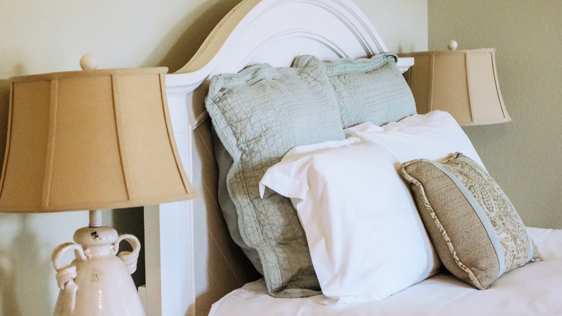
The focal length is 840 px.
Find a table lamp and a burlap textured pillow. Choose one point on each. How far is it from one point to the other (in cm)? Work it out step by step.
Table lamp: at (458, 84), depth ≈ 295.4 cm
Burlap textured pillow: at (469, 219), depth ≈ 194.0 cm
Offset in the image plane ≈ 44.4 cm
Depth offset = 295.4 - 194.0 = 101.4 cm
Straight-line distance = sqrt(offset in the image plane^2 + depth offset^2) = sqrt(44.4^2 + 101.4^2) = 110.7 cm
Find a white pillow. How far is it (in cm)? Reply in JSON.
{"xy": [366, 204], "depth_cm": 191.1}
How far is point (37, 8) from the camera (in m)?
1.731
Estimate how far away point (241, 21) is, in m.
2.044
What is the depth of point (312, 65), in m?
2.258
